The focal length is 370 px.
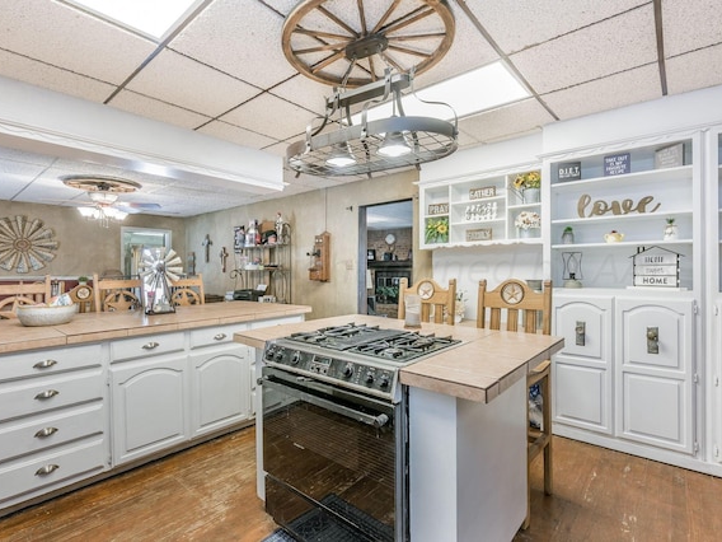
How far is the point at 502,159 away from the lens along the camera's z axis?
346 cm

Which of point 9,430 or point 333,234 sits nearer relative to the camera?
point 9,430

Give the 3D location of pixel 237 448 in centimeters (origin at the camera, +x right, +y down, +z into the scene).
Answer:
(-90, 128, 267)

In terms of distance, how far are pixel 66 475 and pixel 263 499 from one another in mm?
1132

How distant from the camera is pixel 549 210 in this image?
3.10 meters

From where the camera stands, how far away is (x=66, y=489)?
2083 mm

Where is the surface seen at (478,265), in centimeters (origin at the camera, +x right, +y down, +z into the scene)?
(117, -6, 380)

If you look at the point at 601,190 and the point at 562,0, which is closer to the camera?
the point at 562,0

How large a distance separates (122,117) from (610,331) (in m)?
3.89

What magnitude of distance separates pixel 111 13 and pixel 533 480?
11.0 ft

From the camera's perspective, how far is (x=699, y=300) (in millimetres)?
2512

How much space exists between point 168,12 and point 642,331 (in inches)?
134

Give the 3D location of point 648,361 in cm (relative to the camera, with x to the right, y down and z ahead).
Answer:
(198, 63, 265)

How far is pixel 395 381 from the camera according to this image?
4.42 feet

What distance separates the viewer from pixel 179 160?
3.05m

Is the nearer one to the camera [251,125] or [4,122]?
[4,122]

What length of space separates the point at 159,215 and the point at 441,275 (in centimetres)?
599

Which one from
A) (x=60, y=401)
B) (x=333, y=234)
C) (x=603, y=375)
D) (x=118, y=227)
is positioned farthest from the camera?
(x=118, y=227)

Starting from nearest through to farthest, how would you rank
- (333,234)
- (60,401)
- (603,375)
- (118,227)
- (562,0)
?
(562,0) → (60,401) → (603,375) → (333,234) → (118,227)

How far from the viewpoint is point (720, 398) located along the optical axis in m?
2.43

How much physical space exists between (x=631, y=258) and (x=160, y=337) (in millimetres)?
3561

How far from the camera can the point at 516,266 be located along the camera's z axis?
3.58 m

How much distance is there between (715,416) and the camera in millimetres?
2455
